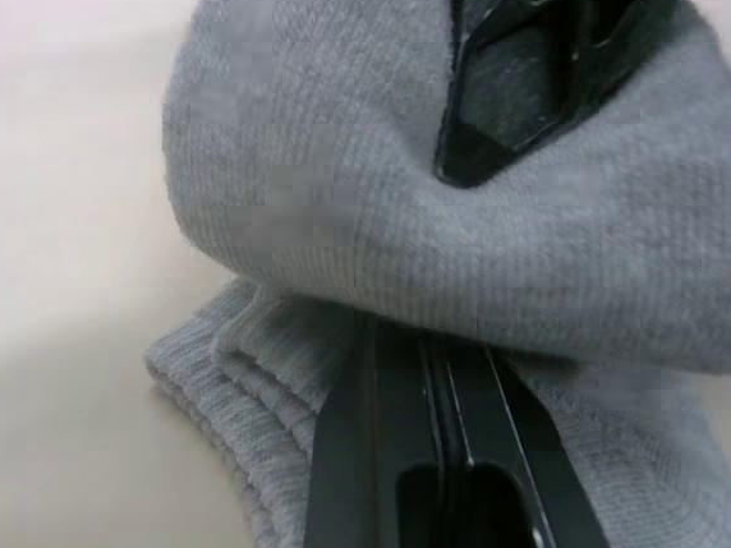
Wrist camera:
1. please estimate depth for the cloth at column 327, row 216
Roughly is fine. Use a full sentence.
The estimated depth of the cloth at column 327, row 216 from the camera is 59mm.
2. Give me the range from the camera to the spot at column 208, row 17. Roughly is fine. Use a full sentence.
In this image, the depth of the spot at column 208, row 17 is roughly 62mm.
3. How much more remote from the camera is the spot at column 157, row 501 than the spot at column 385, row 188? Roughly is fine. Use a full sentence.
The depth of the spot at column 157, row 501 exceeds that of the spot at column 385, row 188 by 26mm.
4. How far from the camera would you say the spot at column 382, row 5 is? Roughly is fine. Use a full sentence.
Seen from the camera, the spot at column 382, row 5 lies at a depth of 61mm.
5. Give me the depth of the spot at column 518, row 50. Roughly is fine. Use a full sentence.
The distance from the camera to the spot at column 518, row 50 is 70mm.
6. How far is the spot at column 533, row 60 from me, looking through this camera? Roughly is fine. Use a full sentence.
The distance from the camera to the spot at column 533, row 60 is 70mm.
